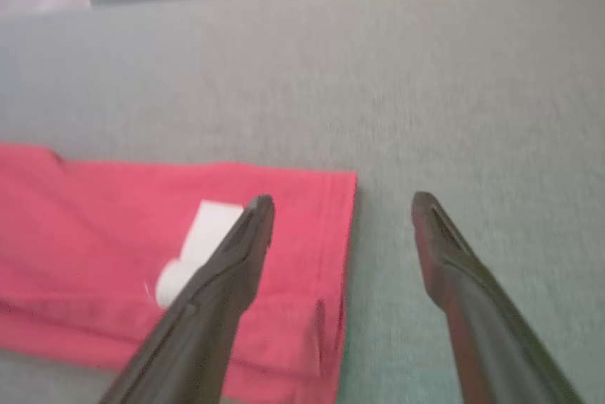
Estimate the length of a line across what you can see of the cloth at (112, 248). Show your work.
Physical size ~ 12.1 cm
Edge pixels: (101, 367), (121, 163)
Size in the image = sqrt((121 - 101)**2 + (367 - 163)**2) = 205 px
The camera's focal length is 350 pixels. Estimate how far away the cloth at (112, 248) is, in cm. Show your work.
Depth = focal length * physical size / size in the image = 350 * 12.1 / 205 = 20.7 cm
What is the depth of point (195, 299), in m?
0.072
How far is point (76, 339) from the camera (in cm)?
17.3
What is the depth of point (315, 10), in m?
0.313
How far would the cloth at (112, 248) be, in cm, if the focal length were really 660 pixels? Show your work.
Depth = focal length * physical size / size in the image = 660 * 12.1 / 205 = 39.0 cm
